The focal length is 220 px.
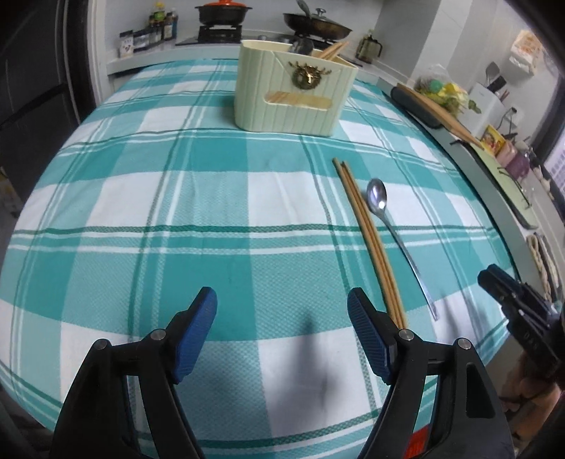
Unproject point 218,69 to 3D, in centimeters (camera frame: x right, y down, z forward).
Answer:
(-17.4, -46.1, 46.6)

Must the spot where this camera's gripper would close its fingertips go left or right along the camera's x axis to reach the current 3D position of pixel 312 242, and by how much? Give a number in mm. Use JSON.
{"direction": "right", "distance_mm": 29}

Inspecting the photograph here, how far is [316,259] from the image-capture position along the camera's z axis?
188 mm

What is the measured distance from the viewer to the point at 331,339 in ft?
0.489

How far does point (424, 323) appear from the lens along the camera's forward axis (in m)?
0.167

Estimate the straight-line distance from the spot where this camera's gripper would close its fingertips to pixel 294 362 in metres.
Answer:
0.057

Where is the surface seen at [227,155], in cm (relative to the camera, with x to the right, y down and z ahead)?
(-6.5, -9.5, 24.7)

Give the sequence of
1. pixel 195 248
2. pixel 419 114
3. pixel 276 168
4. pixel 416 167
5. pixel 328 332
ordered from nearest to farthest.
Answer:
pixel 328 332 → pixel 195 248 → pixel 276 168 → pixel 416 167 → pixel 419 114

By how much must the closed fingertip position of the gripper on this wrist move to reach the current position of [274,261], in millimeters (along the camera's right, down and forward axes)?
(-5, -12, 50)

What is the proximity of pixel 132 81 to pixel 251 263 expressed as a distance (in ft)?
2.090

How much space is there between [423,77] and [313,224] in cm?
104.2

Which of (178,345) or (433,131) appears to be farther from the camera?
(433,131)

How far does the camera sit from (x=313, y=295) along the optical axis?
0.168 meters

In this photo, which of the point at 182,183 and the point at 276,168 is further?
the point at 276,168

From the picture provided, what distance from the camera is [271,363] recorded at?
0.133m

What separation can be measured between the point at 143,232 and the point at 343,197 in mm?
215

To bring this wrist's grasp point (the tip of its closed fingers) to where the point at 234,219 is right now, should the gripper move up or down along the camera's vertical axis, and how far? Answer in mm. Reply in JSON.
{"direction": "up", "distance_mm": 48}

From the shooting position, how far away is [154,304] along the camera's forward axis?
139 mm

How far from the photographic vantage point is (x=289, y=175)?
9.61 inches

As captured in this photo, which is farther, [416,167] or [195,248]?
[416,167]

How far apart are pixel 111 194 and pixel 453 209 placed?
49.8cm

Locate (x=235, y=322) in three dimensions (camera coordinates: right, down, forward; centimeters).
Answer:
(-3.3, 6.3, 14.6)

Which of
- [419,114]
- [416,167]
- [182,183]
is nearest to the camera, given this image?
[182,183]

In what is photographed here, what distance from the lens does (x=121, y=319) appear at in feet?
0.408

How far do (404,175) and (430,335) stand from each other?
0.249 m

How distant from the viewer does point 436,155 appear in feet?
1.361
